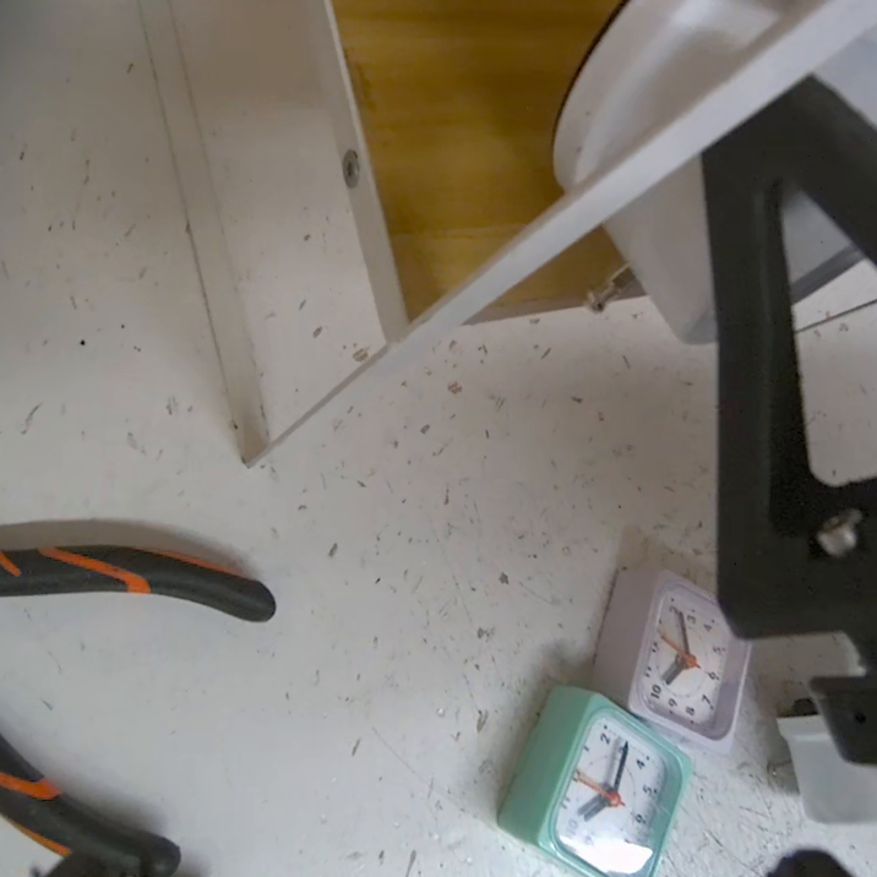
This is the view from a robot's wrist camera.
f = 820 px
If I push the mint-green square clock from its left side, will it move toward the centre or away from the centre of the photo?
Away from the centre.
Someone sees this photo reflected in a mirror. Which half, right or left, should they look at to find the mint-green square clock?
Left.
